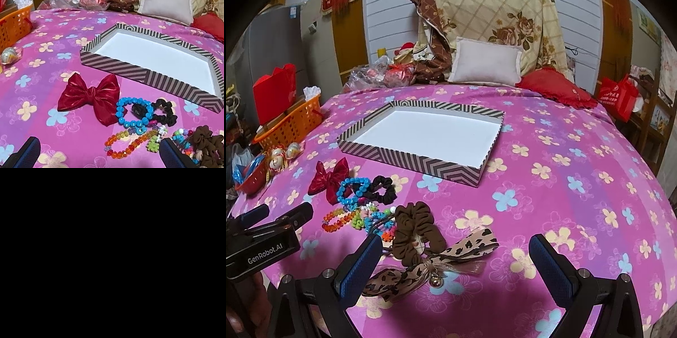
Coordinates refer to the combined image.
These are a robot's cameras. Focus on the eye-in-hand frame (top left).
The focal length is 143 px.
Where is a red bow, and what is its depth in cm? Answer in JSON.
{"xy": [88, 97], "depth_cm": 22.6}
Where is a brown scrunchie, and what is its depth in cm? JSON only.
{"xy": [209, 148], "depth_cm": 14.7}
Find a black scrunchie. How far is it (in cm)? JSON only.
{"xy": [166, 109], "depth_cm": 21.5}
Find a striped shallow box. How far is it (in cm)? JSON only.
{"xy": [150, 75], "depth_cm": 24.8}
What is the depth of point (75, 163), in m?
0.171
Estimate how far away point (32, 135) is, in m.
0.196
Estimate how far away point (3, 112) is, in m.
0.224
